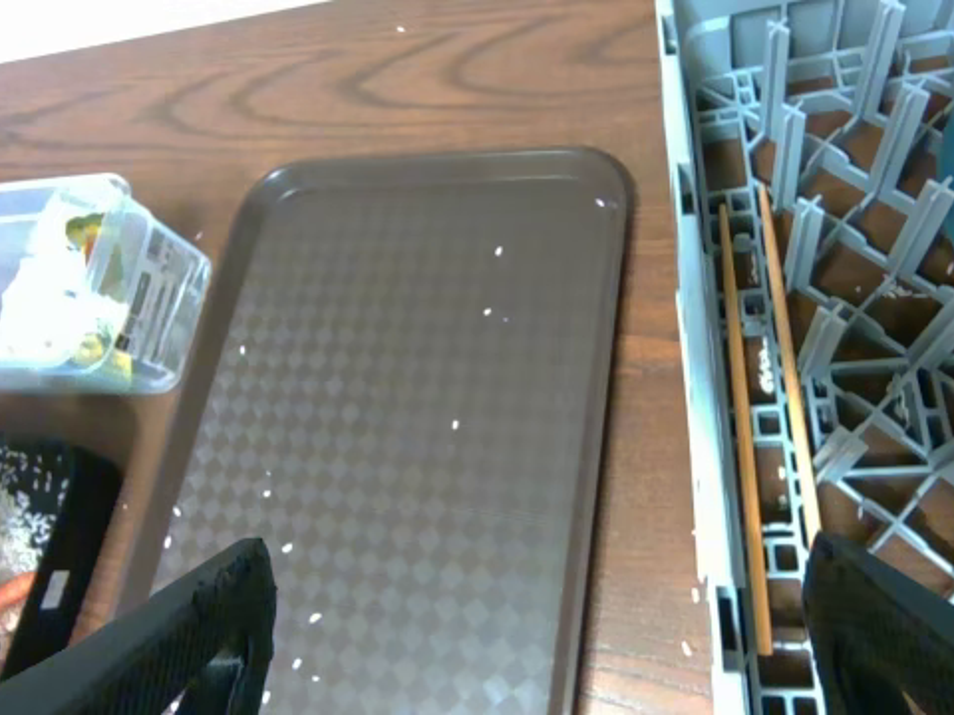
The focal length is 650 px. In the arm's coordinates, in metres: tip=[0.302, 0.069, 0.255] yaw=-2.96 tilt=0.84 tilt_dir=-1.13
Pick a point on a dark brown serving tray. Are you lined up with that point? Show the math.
Dark brown serving tray: pixel (384, 437)
Going straight down, the gripper lands at: (684, 605)
Offset right in the picture ≈ -0.177 m
Offset up in the picture ≈ 0.097 m
Picture right, in the arm's axes = (cos(yaw), sin(yaw)) = (cos(-2.96), sin(-2.96)) = (-0.984, -0.181)
Picture up, in the arm's axes = (-sin(yaw), cos(yaw)) = (0.181, -0.984)
Move = offset right × picture right + offset up × picture up = -0.177 × (-0.984, -0.181) + 0.097 × (0.181, -0.984) = (0.192, -0.063) m
Target = tip + move = (0.302, 0.069) + (0.192, -0.063) = (0.494, 0.006) m
Length of the move = √(0.192² + (-0.063)²) = 0.202 m
Lined up (within 0.02 m)? 0.202 ≥ 0.02, so no
